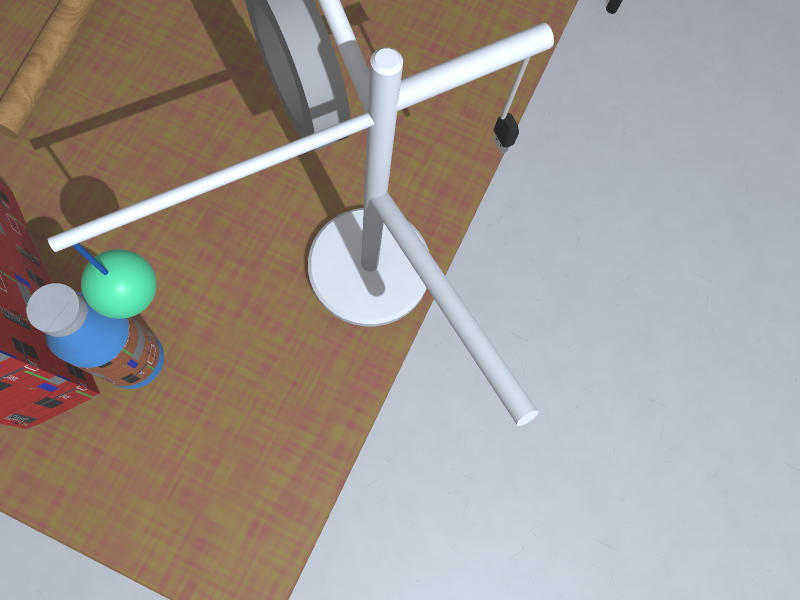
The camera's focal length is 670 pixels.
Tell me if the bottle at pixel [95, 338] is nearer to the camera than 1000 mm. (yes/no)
yes
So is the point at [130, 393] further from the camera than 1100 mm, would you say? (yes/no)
no
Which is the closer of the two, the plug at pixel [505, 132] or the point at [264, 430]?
the plug at pixel [505, 132]
